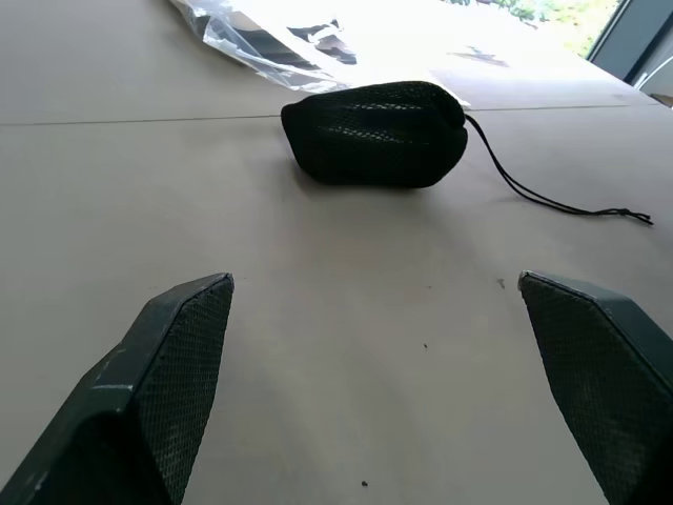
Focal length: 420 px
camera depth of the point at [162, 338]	66 millimeters
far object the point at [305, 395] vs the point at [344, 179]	the point at [344, 179]
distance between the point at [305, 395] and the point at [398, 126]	173 millimeters
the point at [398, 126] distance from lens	259 millimeters
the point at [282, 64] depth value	360 millimeters
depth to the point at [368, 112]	259 millimeters
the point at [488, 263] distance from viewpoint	254 millimeters
